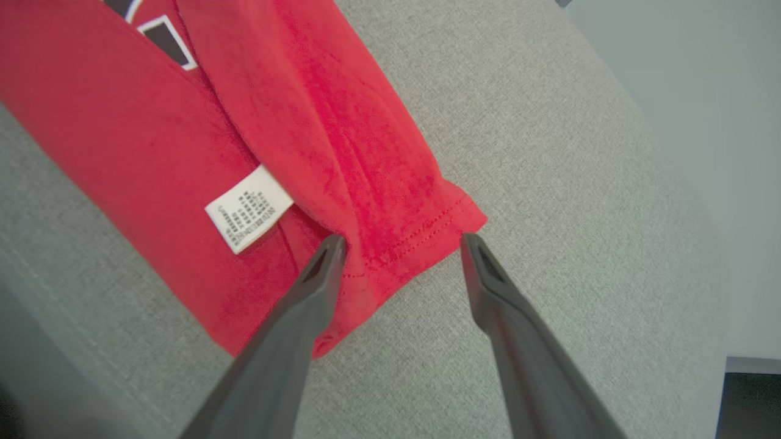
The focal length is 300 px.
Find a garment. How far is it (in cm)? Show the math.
Pixel: (341, 122)
Opposite edges: (114, 223), (347, 21)
Size in pixels = √((347 − 114)² + (223 − 21)²) = 308 px
Physical size ≈ 14.3 cm
Distance from the camera = focal length × physical size / size in pixels = 300 × 14.3 / 308 = 13.9 cm
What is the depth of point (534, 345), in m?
0.07
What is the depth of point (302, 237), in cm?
12.9
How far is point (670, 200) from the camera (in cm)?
28.5
